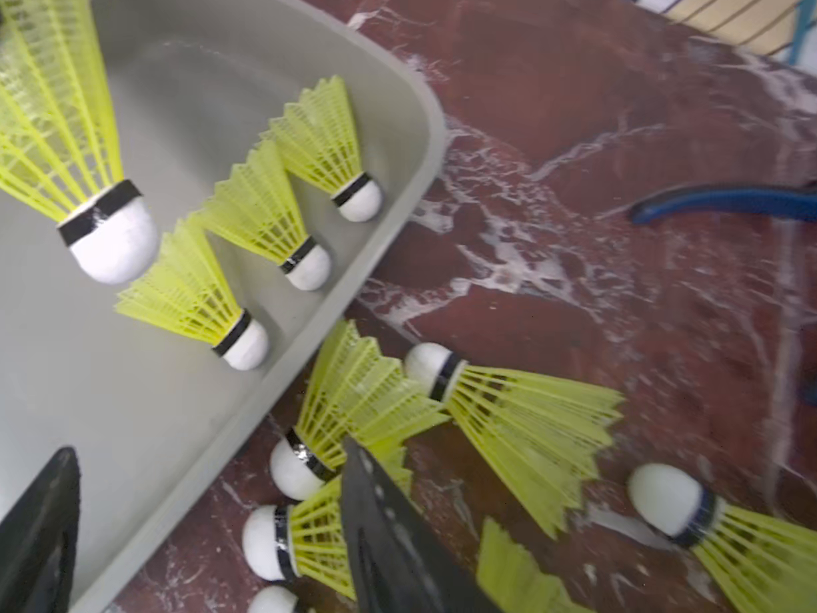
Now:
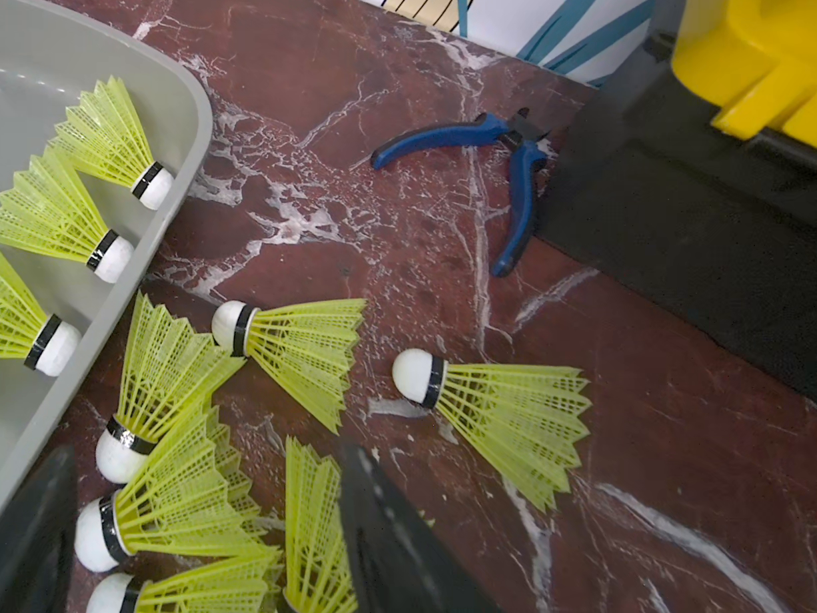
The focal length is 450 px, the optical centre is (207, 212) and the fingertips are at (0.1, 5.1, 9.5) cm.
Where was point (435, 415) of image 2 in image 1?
[684, 556]
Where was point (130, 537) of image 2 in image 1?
[302, 561]
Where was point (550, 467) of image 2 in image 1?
out of view
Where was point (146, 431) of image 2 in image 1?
[328, 458]
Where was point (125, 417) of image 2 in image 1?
[308, 436]
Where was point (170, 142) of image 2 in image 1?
[378, 150]
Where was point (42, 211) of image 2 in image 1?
[251, 206]
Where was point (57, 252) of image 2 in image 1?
[255, 247]
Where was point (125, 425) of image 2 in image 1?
[307, 443]
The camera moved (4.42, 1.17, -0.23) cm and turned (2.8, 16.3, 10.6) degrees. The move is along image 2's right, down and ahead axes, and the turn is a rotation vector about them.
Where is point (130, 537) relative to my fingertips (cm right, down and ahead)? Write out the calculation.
Same point in image 1: (302, 561)
Lens distortion: small
Corrected for the turn = (302, 561) rotated by (-2.8, -16.3, -10.6) degrees = (239, 571)
Disparity in x = 239 - 130 = 109 px
Pixels from centre = 239 - 207 = 32 px
Depth = (focal length × move right - pixels from centre × move ahead) / disparity = (450 × 4.42 - 32 × (-0.23)) / 109 = (1989 - (-7.36)) / 109 = 1996.36 / 109 = 18.3 cm
Right of the camera ≈ -3.1 cm
Down from the camera ≈ 12.3 cm
From the fingertips = (right, down, depth) - fingertips = (-3.1, 12.3, 18.3) - (0.1, 5.1, 9.5) = (-3.2, 7.2, 8.8) cm
Would the fingertips close on that exact spot? no
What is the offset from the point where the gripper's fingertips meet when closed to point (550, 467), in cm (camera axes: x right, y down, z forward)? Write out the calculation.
Same point in image 1: out of view, so can't triangulate
Estimated depth ≈ 19.6 cm
Right of the camera ≈ 15.0 cm
Down from the camera ≈ 10.4 cm
From the fingertips = (right, down, depth) - fingertips = (15.0, 10.4, 19.6) - (0.1, 5.1, 9.5) = (14.9, 5.3, 10.1) cm
Would the fingertips close on that exact spot? no
